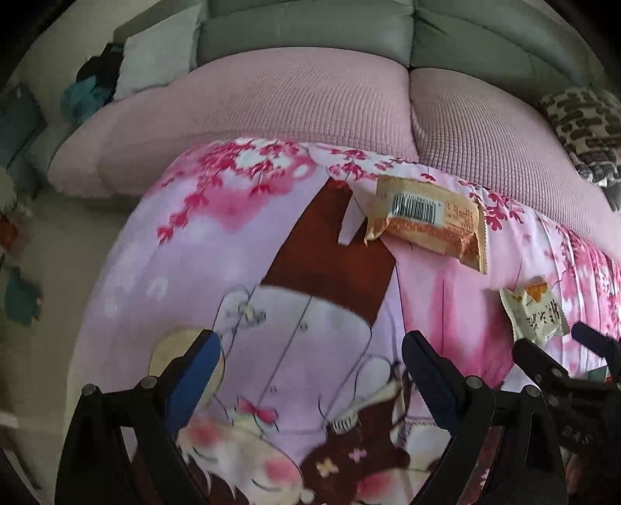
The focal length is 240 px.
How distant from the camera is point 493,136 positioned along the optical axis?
0.25 metres

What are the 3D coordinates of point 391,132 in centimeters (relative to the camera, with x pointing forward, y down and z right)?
(28.1, -18.8, 11.5)

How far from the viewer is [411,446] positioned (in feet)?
0.37

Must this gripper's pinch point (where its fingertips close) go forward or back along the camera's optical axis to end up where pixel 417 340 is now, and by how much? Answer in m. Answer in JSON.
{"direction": "back", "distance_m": 0.033}

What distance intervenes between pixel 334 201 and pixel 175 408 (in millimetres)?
180

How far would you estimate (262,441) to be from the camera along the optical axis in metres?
0.12

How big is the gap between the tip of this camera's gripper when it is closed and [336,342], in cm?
2.3

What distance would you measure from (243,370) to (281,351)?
0.03 m

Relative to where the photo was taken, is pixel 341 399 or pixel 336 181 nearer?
pixel 341 399

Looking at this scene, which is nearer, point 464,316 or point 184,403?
point 184,403

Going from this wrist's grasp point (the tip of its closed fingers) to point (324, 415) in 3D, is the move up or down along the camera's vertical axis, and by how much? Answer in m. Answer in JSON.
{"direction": "down", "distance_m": 0.055}

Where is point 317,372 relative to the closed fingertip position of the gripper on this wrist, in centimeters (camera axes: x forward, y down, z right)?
(0.3, 2.9, 0.5)

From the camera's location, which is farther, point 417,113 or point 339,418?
point 417,113

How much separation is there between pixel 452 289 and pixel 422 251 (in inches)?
1.47

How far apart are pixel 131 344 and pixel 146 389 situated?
11.8cm

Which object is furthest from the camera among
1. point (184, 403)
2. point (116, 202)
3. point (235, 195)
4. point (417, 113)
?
point (116, 202)

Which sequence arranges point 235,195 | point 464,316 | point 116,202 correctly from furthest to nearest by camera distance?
point 116,202, point 235,195, point 464,316

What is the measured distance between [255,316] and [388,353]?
0.09 m

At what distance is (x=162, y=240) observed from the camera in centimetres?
18.4

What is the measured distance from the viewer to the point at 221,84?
14.77 inches

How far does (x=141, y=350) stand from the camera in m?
0.14

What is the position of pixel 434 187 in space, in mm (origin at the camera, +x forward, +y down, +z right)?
(151, -59, 91)

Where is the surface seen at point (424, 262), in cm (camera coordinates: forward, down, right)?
(16.4, -0.4, 8.7)

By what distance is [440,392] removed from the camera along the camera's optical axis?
0.232ft

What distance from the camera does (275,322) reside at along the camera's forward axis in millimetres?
148

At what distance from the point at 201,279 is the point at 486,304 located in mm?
222

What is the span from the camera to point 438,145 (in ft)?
0.89
